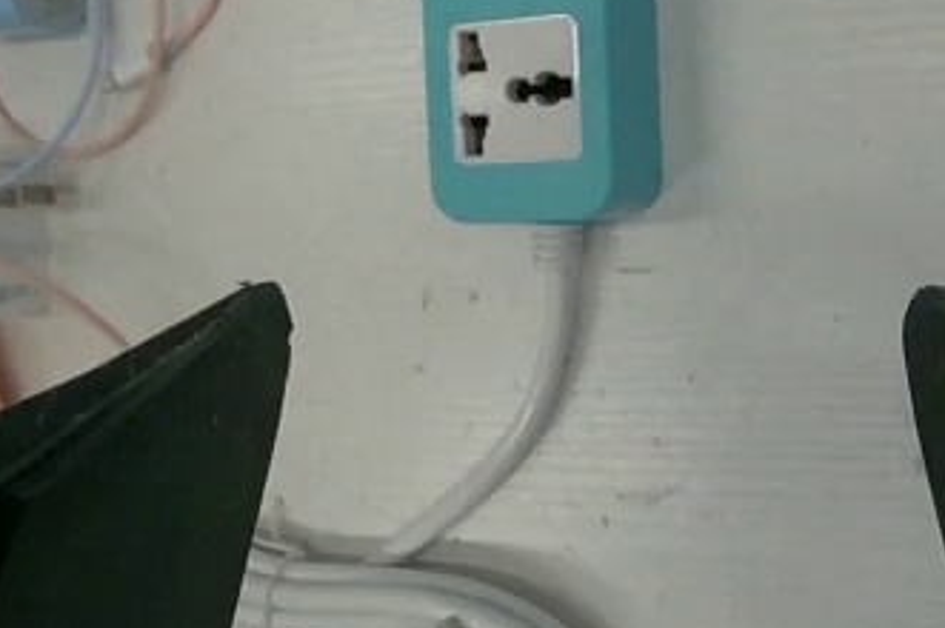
| the teal power strip at x=532, y=24 lateral offset from the jaws (cm) | left by 1.6 |
| the teal power strip at x=532, y=24 forward distance from tips along the tool axis (cm) | 11.2 |
